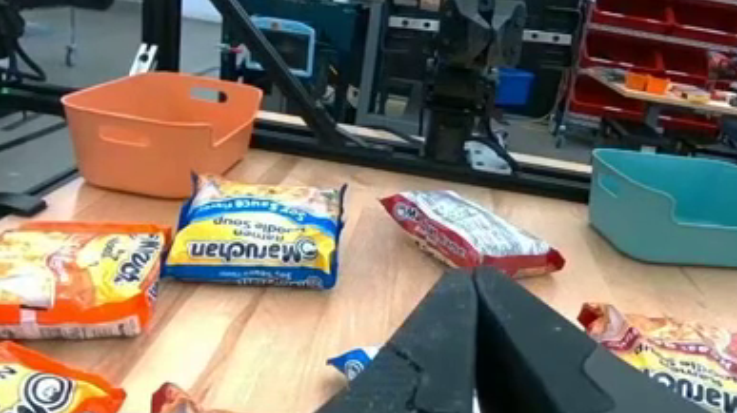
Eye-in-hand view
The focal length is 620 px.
- does point 518,174 sit closer to the lens than point 673,118 does
= Yes.
- Estimate the distance between the camera and point 307,212. (Unit: feet)
= 1.6
- In three-dimensional space, how far apart are point 673,118 and point 252,259 in feet?
= 10.1
- What's the distance to point 252,259 from the camera position in feet?
= 1.5
- Relative to the camera, is point 94,40 farther off than point 408,109?
= Yes.
